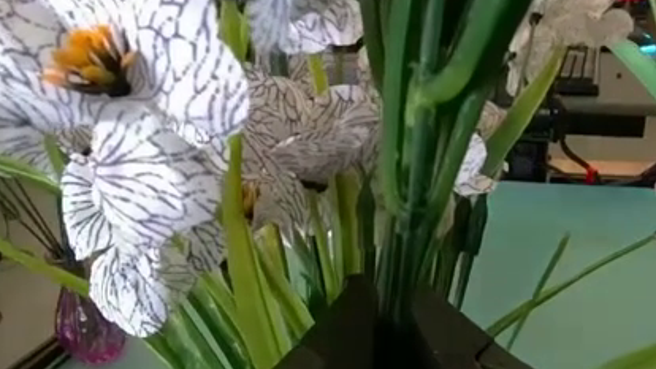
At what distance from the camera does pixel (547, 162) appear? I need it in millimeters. That's 679 millimeters.
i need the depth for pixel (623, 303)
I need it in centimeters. It's roughly 45.5 centimeters from the lens.
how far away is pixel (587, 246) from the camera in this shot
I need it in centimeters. It's roughly 54.8 centimeters from the lens.
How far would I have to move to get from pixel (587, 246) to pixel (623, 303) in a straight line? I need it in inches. That's roughly 4.1 inches.
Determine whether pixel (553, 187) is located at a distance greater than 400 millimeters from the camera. yes
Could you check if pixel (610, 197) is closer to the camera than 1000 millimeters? yes
